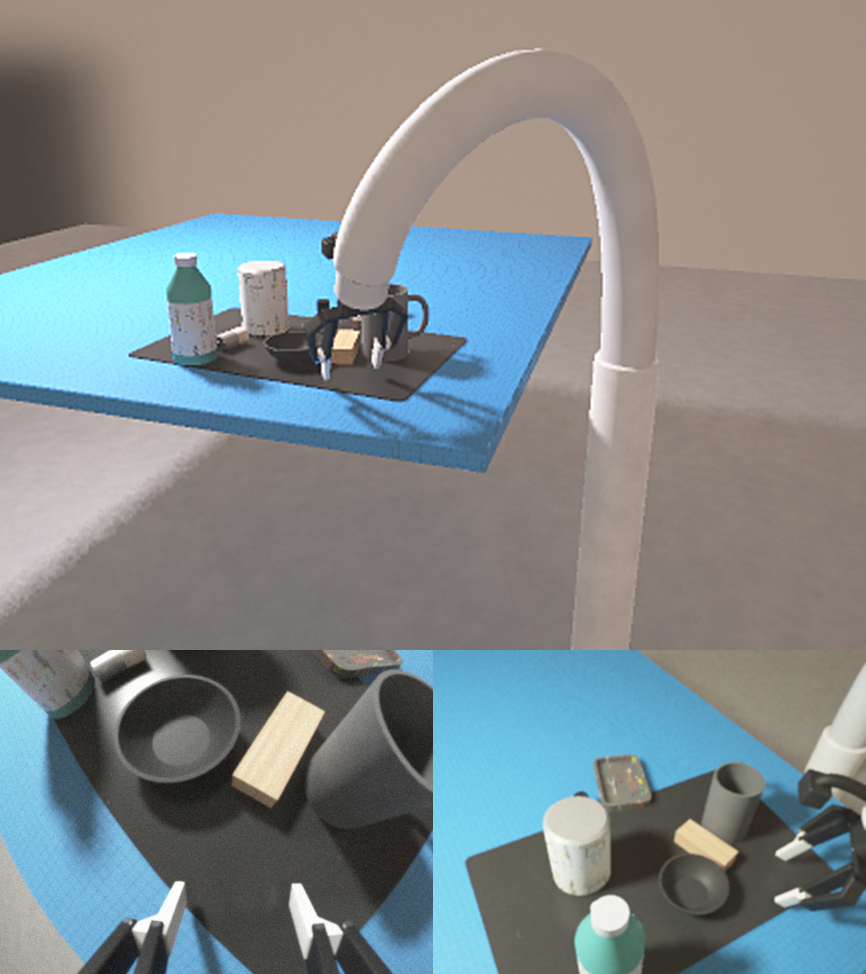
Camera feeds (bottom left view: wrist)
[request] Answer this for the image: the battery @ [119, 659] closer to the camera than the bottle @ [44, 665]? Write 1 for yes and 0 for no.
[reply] 0
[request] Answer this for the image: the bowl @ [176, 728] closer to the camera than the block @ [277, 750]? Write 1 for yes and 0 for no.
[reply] 0
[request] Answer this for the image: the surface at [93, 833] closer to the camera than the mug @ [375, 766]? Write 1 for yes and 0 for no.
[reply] 0
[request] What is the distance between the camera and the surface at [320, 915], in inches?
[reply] approximately 6 in
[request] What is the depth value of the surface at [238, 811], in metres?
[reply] approximately 0.17 m
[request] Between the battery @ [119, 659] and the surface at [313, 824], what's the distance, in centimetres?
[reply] approximately 22 cm
